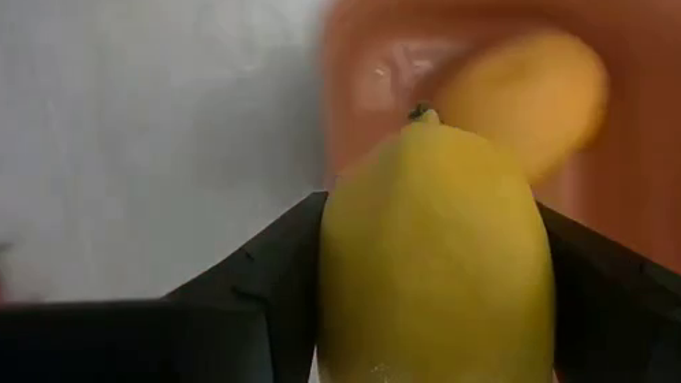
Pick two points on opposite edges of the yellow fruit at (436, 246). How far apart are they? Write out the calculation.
Real size ≈ 4.2 cm
Edges: (322, 246), (547, 246)
Size in the image = 547 - 322 = 225 px
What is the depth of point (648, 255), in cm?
18.7
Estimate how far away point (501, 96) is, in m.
0.154
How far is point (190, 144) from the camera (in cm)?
18.5
